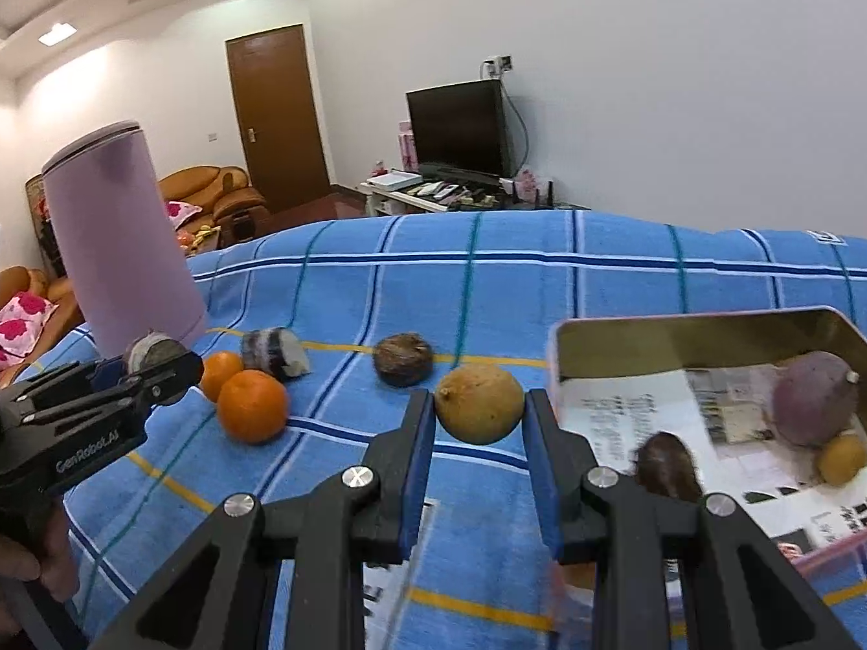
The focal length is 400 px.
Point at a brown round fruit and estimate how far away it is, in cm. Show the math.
Pixel: (479, 403)
Endpoints: (436, 404), (523, 404)
Apparent span = 523 - 436 = 87 px
True span: about 2.6 cm
Distance = focal length * true span / apparent span = 400 * 2.6 / 87 = 12.0 cm
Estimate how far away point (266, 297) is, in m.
0.343
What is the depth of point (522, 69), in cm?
151.7
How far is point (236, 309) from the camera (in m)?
0.357
